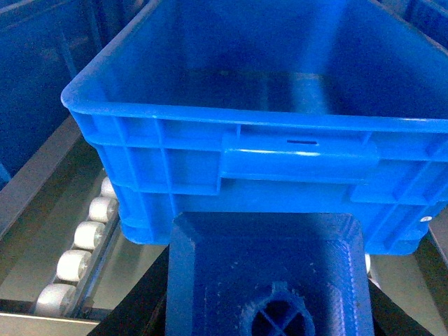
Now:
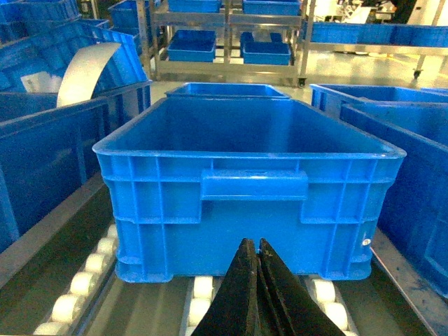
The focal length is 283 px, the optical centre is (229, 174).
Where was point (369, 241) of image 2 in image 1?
[429, 218]
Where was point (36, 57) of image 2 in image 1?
out of view
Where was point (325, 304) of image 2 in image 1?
hidden
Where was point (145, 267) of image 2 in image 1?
[153, 231]
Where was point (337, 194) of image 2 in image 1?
[410, 170]
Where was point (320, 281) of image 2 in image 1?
hidden
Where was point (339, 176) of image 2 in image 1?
[423, 149]
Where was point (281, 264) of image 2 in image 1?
on the gripper
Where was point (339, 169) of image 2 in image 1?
[426, 141]
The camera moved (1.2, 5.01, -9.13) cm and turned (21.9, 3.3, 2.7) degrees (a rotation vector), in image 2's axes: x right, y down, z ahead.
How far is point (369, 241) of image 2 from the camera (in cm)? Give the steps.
Same point in image 1: (429, 218)
Lens distortion: small
Corrected for the turn = (429, 218) rotated by (-21.9, -3.3, -2.7) degrees = (435, 327)
Shift in y = 327 − 241 = 86 px
Pixels from centre = 327 − 174 = 153 px
Depth = (focal length × move down − pixels from centre × move ahead) ÷ shift = (283 × 5.01 − 153 × (-9.13)) ÷ 86 = (1417.83 − (-1396.89)) ÷ 86 = 2814.72 ÷ 86 = 32.7 cm
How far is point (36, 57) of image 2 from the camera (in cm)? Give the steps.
Same point in image 1: out of view, so can't triangulate
Depth ≈ 64.8 cm
